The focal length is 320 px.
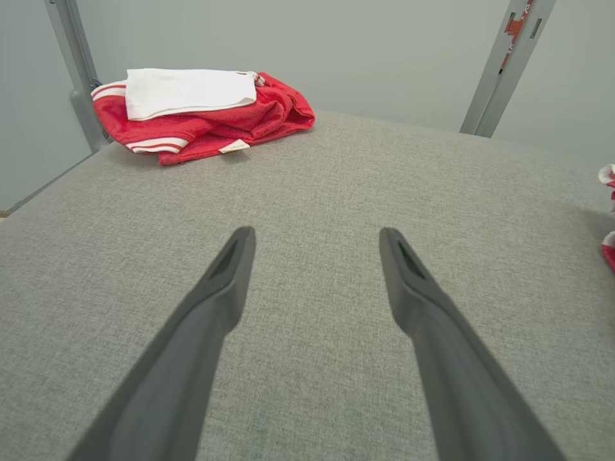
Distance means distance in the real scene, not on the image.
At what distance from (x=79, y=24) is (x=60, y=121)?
0.25 metres

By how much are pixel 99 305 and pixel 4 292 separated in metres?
0.07

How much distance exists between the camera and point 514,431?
5.1 centimetres

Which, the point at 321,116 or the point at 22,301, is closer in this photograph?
the point at 22,301

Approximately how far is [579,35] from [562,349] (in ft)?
2.22

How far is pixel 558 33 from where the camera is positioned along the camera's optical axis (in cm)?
56.3

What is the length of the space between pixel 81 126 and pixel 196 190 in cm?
70.6

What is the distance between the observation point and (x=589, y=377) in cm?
18.1

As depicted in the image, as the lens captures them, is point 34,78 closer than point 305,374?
No

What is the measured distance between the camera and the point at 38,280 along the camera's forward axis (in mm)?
207

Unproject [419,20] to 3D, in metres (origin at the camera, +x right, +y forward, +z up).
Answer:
(0.224, 0.601, 0.418)

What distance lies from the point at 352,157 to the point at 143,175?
0.21 meters

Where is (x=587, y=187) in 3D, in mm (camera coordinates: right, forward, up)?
(308, 333, 47)

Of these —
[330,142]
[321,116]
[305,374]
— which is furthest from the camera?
[321,116]

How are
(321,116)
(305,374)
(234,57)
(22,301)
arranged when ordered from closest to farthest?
(305,374) < (22,301) < (321,116) < (234,57)

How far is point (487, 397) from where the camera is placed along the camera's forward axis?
0.06 meters

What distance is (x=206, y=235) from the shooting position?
0.24m

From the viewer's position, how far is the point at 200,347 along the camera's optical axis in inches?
2.69

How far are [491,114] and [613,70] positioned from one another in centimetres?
22.7

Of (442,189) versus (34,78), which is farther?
(34,78)

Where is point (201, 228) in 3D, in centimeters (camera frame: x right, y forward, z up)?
(-8.3, 24.5, 0.1)

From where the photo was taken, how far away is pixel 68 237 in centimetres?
23.6

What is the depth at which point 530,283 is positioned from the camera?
0.739 feet
